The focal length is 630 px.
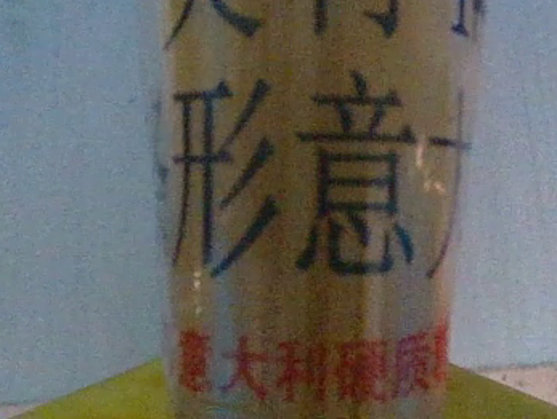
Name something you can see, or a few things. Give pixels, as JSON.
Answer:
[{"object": "clear-wrapped spaghetti pack", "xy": [325, 90]}]

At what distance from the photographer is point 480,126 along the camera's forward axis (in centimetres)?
14.4

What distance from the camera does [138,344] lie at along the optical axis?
0.127 m

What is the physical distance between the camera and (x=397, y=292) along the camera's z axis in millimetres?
55

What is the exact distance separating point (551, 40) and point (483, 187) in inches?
1.65

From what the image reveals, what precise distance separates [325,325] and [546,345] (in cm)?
10.1

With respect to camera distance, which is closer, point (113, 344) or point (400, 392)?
point (400, 392)

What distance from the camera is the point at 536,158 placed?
5.65 inches

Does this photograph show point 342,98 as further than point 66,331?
No

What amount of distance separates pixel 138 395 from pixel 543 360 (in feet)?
0.314

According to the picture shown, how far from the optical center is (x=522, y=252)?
0.140 meters

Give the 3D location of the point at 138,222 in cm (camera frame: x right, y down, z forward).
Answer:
(-2.9, 0.2, 13.1)

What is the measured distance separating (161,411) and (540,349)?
0.312 ft

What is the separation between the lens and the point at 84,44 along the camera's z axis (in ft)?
0.444

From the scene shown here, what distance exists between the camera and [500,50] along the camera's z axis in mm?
147

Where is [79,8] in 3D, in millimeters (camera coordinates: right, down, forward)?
(-44, -45, 136)

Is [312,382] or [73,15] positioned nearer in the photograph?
[312,382]

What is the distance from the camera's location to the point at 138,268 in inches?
5.11
